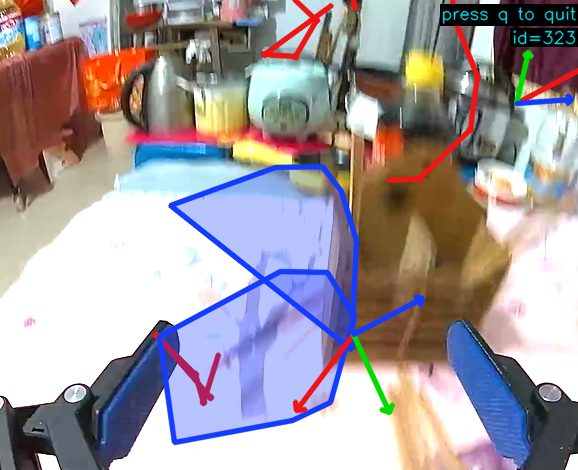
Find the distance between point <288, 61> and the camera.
Around 30.5 in.

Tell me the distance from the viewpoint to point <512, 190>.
Around 22.4 in.

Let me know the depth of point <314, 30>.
Around 77.5 in.

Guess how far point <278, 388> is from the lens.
Around 10.7 in.

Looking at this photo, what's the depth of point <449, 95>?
Around 29.4 in.

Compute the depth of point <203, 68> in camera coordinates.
Around 67.7 in.

